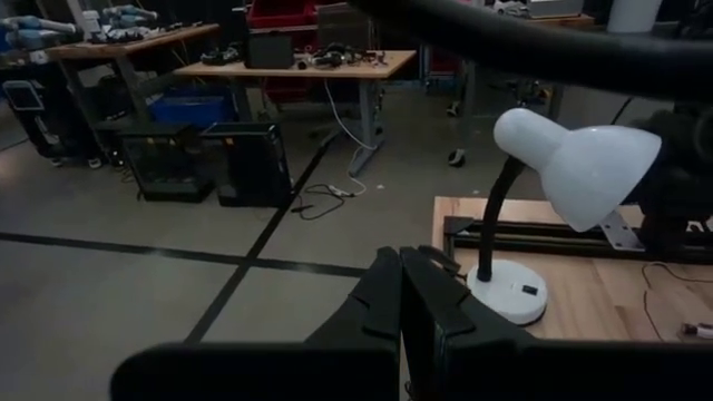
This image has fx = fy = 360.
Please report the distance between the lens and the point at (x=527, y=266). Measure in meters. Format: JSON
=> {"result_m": 0.655}
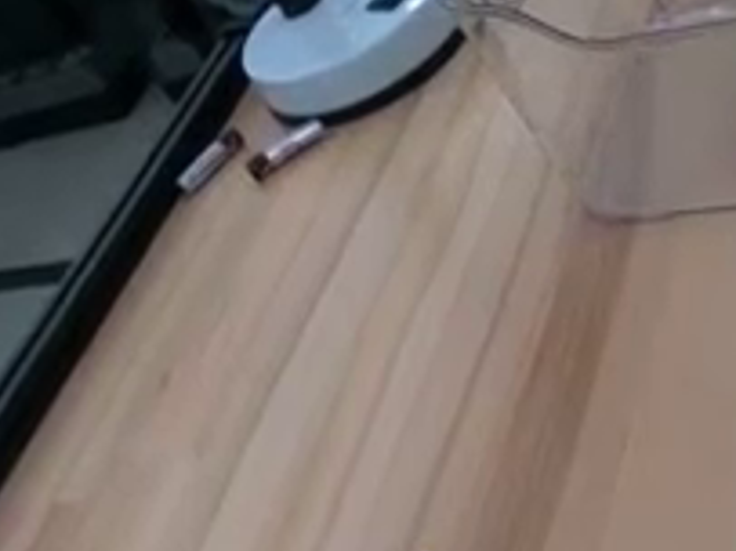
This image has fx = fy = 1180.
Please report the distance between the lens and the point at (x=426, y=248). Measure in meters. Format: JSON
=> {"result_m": 0.505}
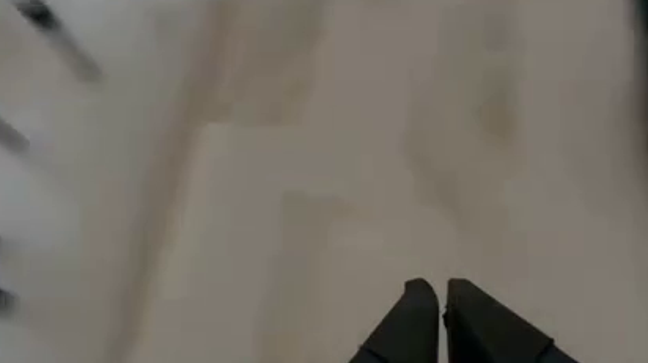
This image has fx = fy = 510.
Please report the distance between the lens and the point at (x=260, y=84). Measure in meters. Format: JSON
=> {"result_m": 0.244}
